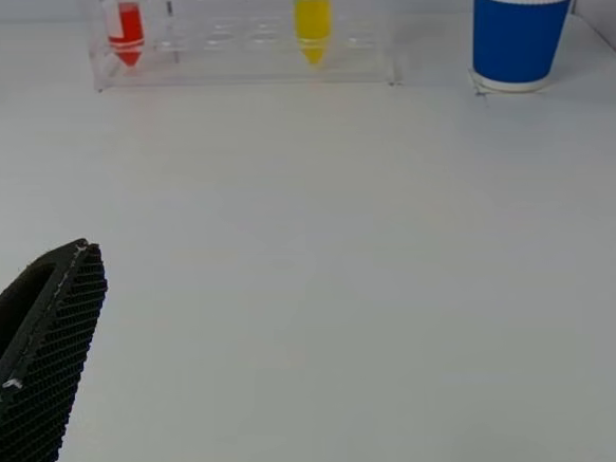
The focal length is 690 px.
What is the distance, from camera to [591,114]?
0.497 metres

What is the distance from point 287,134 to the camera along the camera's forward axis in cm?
47.9

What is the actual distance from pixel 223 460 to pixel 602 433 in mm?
147

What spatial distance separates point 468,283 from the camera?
0.341 meters

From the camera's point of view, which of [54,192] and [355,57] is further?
[355,57]

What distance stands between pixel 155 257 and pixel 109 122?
0.179m

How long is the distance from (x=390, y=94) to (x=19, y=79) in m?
0.303

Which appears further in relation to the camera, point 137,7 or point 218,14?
point 218,14

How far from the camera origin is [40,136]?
488 mm

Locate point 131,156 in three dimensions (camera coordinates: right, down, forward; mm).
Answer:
(-116, -48, 458)

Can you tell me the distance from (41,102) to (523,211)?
14.50 inches

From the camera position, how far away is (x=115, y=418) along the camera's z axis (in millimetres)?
274

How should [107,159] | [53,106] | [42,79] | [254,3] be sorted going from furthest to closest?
[254,3], [42,79], [53,106], [107,159]

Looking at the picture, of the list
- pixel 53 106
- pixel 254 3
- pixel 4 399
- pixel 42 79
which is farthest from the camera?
pixel 254 3

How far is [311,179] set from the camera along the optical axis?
42.9 centimetres

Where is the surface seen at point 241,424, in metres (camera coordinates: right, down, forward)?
(-0.027, 0.077, 0.270)

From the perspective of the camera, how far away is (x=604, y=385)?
28.2cm

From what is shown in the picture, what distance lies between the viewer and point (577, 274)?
344 mm

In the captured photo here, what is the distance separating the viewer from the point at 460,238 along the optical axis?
373 millimetres

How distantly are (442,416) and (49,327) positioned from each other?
203mm

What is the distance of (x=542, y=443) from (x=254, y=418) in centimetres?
11.3

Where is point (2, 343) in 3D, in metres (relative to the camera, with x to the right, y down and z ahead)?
(-0.044, 0.016, 0.099)

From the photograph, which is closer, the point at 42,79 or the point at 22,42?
the point at 42,79
